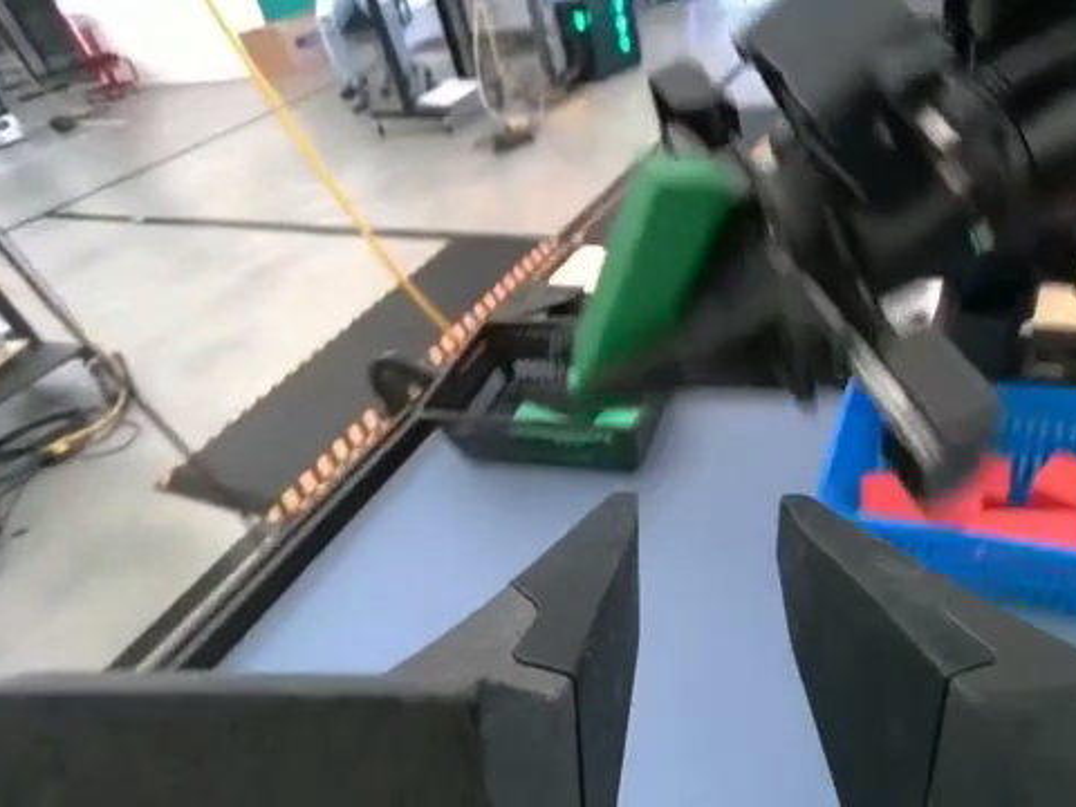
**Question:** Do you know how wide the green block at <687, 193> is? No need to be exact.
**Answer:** About 1 in.

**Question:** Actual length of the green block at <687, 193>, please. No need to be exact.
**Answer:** Somewhere around 3 in.

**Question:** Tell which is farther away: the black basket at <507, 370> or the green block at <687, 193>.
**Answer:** The black basket.

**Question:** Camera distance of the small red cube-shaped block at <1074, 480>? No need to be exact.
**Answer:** 14 in from the camera.

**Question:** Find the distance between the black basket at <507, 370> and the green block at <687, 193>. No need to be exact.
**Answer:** Approximately 14 in.

